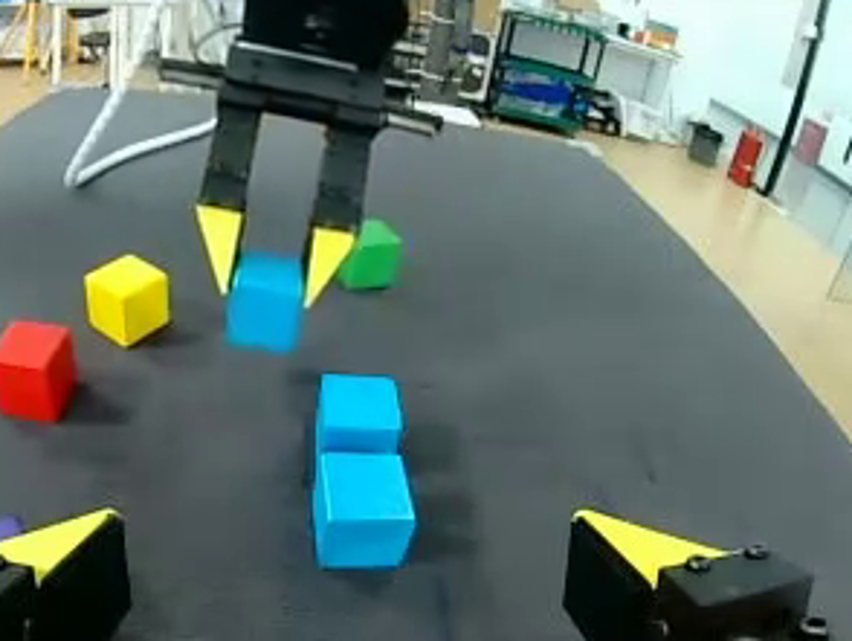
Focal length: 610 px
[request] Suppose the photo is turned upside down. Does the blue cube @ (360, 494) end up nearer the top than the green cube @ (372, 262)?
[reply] yes
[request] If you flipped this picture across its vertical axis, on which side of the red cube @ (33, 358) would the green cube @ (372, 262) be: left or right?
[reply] left
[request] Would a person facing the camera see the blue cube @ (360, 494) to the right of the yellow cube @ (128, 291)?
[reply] no
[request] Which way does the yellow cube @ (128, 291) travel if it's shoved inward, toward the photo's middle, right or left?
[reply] right
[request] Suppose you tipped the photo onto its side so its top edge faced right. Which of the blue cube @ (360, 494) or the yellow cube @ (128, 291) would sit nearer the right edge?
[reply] the yellow cube
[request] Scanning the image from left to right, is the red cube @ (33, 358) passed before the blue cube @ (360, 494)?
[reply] yes
